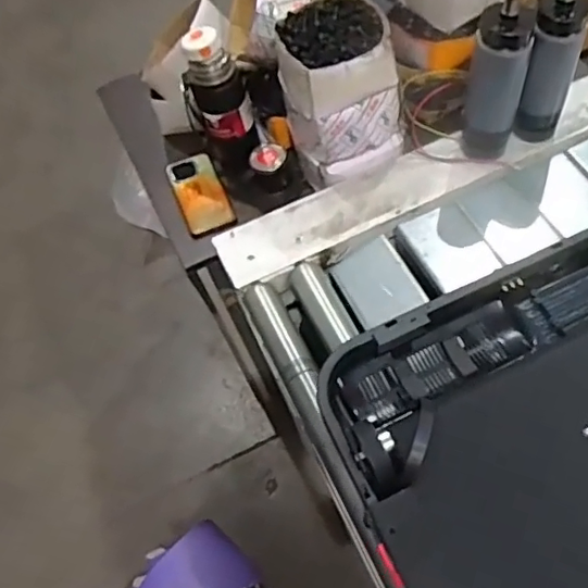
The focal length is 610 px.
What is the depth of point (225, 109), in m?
0.907
